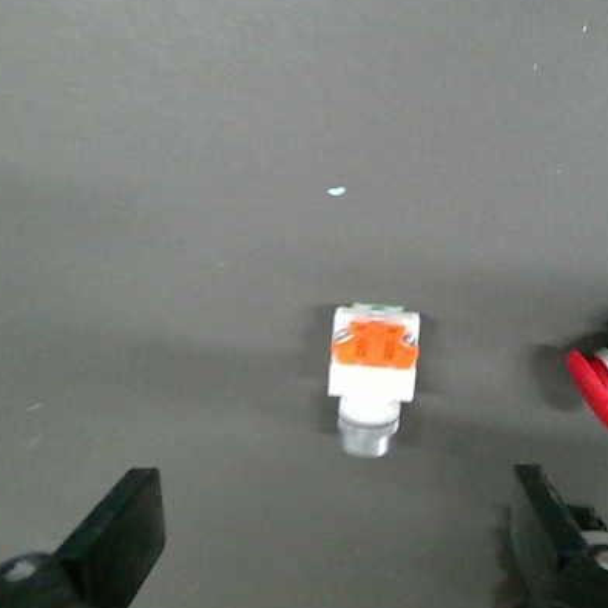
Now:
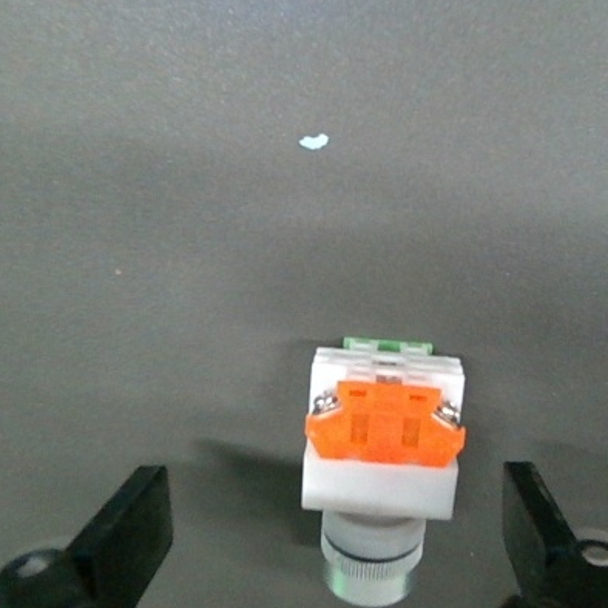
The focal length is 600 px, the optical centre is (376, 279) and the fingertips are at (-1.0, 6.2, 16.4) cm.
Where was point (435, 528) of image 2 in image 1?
[404, 407]
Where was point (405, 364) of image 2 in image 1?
[386, 315]
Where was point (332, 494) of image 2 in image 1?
[346, 385]
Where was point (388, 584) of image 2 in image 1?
[377, 442]
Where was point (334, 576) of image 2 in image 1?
[346, 439]
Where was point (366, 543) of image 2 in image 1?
[364, 416]
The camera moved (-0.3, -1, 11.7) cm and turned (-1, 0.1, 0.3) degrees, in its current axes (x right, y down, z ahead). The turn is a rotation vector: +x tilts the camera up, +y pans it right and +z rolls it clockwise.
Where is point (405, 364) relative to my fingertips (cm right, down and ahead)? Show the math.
In image 1: (386, 315)
Lens distortion: small
With the camera's turn undone = (386, 315) rotated by (1, -0.1, -0.3) degrees = (385, 304)
Parallax in y = 304 - 364 = -60 px
Pixels from centre = 304 - 279 = 25 px
Depth = (focal length * move down - pixels from centre * move ahead) / parallax = (600 * (-1) - 25 * 11.7) / (-60) = (-600 - 292.5) / (-60) = -892.5 / (-60) = 14.9 cm
Right of the camera = (x - centre x) * depth / focal length = (405 - 376) * 14.9 / 600 = 0.7 cm
Down from the camera = (y - centre y) * depth / focal length = (364 - 279) * 14.9 / 600 = 2.1 cm
From the fingertips = (right, down, depth) - fingertips = (0.7, 2.1, 14.9) - (-1.0, 6.2, 16.4) = (1.7, -4.1, -1.5) cm
Would closing now pinch that exact spot? no
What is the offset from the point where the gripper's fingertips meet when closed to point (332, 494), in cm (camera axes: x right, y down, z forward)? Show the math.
In image 1: (346, 385)
Lens distortion: small
With the camera's turn undone = (346, 385) rotated by (1, -0.1, -0.3) degrees = (346, 374)
Parallax in y = 374 - 494 = -120 px
Pixels from centre = 374 - 279 = 95 px
Depth = (focal length * move down - pixels from centre * move ahead) / parallax = (600 * (-1) - 95 * 11.7) / (-120) = (-600 - 1111.5) / (-120) = -1711.5 / (-120) = 14.3 cm
Right of the camera = (x - centre x) * depth / focal length = (332 - 376) * 14.3 / 600 = -1.0 cm
Down from the camera = (y - centre y) * depth / focal length = (494 - 279) * 14.3 / 600 = 5.1 cm
From the fingertips = (right, down, depth) - fingertips = (-1.0, 5.1, 14.3) - (-1.0, 6.2, 16.4) = (0.0, -1.1, -2.1) cm
Would closing now pinch that exact spot? maybe
